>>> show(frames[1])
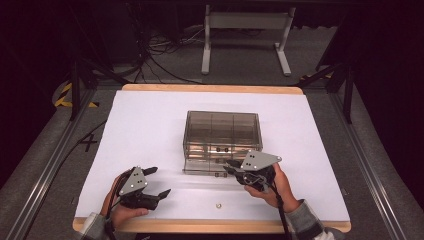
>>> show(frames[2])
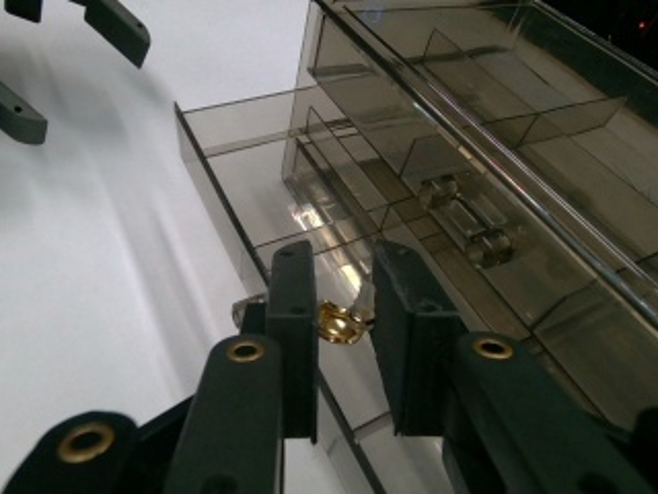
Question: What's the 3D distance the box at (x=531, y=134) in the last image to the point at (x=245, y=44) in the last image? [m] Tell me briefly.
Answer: Just about 0.251 meters.

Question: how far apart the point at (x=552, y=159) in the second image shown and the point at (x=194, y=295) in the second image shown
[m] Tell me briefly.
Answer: Somewhere around 0.167 meters.

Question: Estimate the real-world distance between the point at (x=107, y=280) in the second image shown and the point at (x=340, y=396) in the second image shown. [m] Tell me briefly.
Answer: approx 0.116 meters

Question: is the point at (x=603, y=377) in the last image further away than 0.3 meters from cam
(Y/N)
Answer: N.

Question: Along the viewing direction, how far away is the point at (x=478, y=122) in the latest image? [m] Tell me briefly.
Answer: About 0.145 meters.

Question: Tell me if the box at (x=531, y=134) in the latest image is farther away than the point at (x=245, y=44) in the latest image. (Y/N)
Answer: N.

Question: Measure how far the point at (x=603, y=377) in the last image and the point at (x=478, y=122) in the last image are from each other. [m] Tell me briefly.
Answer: ~0.082 meters

